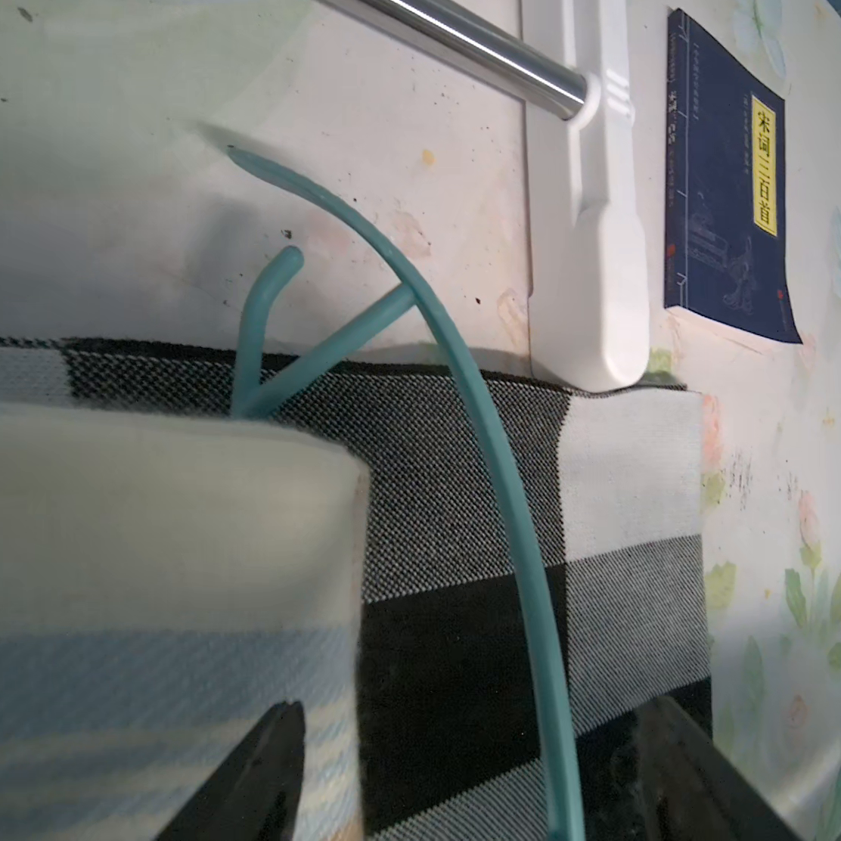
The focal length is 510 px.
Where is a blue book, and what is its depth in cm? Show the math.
Position in the image: (726, 114)
Edge pixels: (733, 57), (733, 327)
Apparent span = 327 − 57 = 270 px
Actual span ≈ 18.6 cm
Depth = focal length × actual span ÷ apparent span = 510 × 18.6 ÷ 270 = 35.1 cm
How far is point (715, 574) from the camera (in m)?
0.326
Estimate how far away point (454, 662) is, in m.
0.194
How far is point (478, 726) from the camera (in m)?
0.200
